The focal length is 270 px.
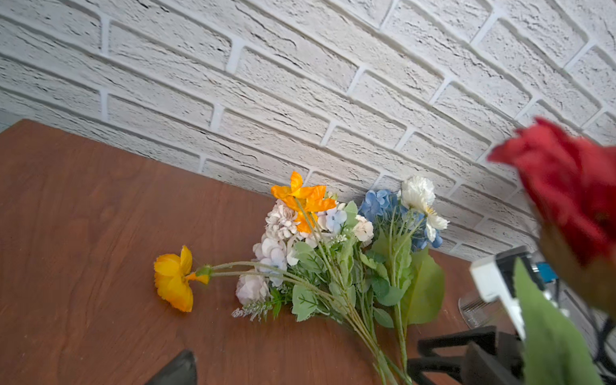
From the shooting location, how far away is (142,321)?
286 mm

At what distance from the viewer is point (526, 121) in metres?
0.46

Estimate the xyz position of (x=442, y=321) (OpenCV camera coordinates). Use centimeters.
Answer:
(24.5, 22.0, 45.8)

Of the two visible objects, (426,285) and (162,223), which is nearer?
(162,223)

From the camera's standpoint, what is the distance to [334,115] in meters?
0.44

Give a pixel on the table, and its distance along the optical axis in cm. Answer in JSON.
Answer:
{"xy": [57, 227], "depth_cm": 32.0}

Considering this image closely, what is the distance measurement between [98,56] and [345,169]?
38.5 cm

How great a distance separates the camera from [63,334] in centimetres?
25.6

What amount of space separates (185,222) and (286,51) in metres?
0.26

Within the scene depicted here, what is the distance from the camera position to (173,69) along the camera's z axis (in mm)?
398

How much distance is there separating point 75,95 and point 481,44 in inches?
22.99

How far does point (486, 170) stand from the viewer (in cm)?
52.4

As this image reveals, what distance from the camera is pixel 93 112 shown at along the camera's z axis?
0.43m

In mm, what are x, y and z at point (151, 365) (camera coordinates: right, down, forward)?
(-147, 154, 263)

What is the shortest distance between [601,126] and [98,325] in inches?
32.09

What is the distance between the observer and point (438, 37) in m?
0.38

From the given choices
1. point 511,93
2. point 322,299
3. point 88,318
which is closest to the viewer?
point 88,318
